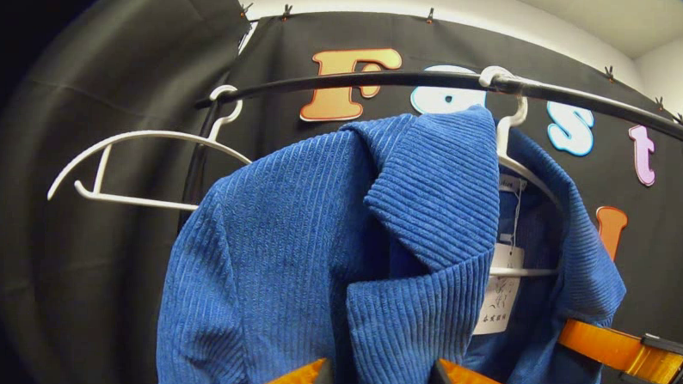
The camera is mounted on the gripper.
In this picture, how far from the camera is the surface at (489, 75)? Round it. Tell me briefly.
It's roughly 0.17 m from the lens.

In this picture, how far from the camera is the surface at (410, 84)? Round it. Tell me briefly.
It's roughly 0.22 m from the lens.

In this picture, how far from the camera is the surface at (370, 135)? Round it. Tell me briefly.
It's roughly 0.13 m from the lens.

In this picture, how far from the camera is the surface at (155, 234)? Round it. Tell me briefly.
It's roughly 0.59 m from the lens.

